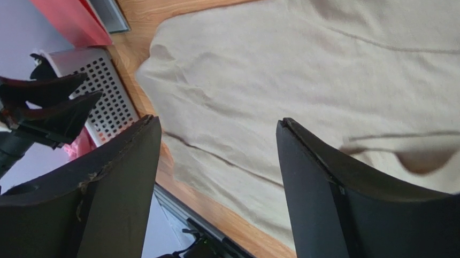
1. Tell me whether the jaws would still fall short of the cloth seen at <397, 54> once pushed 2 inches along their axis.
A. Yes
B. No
A.
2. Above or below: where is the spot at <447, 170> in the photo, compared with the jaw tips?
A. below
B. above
A.
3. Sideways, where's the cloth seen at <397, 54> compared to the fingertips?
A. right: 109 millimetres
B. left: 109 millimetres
A.
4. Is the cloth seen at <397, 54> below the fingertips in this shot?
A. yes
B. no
B.
